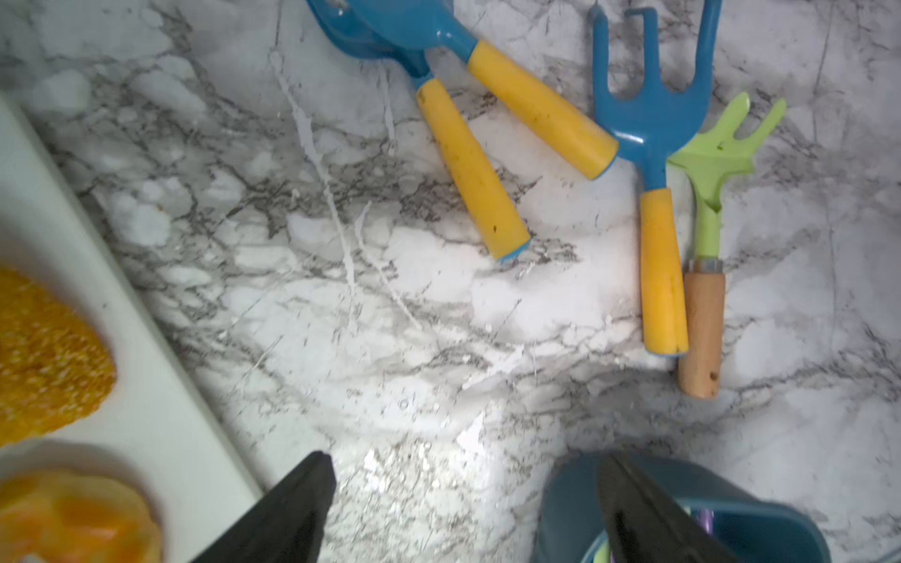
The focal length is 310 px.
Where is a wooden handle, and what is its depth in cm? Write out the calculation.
Location: (703, 316)
Edges: (696, 397), (706, 271)
Span in the image = sqrt((706 - 696)**2 + (397 - 271)**2) = 126 px
True span ~ 7.8 cm
Distance from the camera = focal length * true span / span in the image = 310 * 7.8 / 126 = 19.2 cm
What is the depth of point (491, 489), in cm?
21.1
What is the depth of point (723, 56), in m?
0.216
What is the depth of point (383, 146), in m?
0.185
